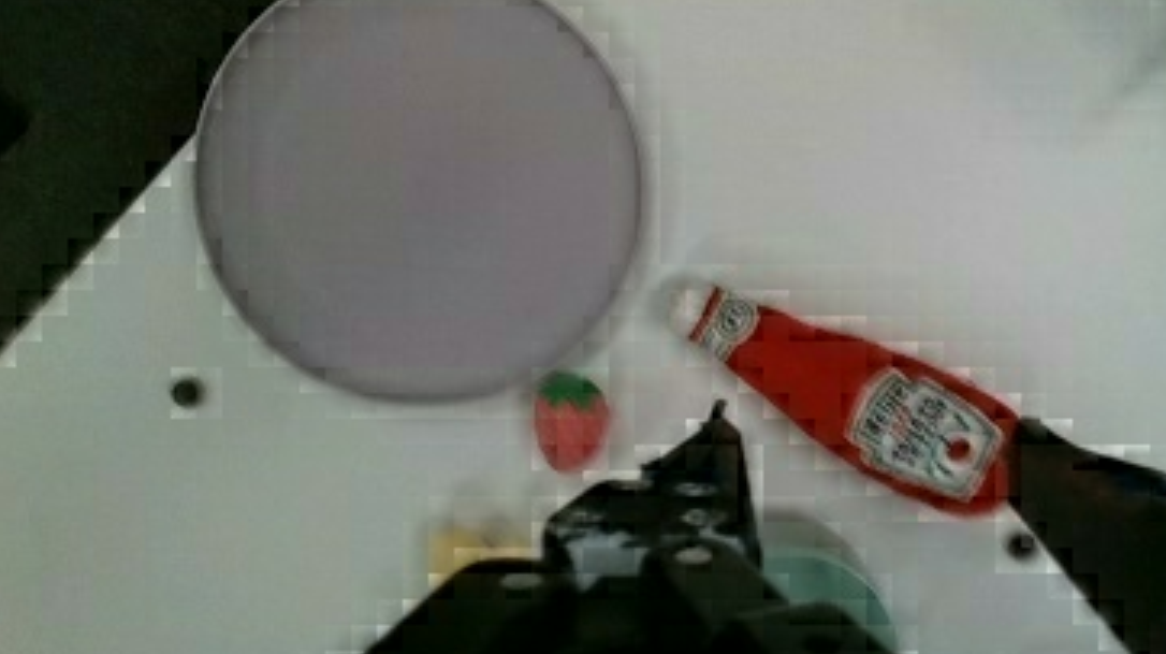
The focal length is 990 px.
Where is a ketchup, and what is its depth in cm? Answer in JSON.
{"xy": [855, 394], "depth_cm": 52.3}
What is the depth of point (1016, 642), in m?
0.568
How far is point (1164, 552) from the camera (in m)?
0.129
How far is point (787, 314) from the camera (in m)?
0.574
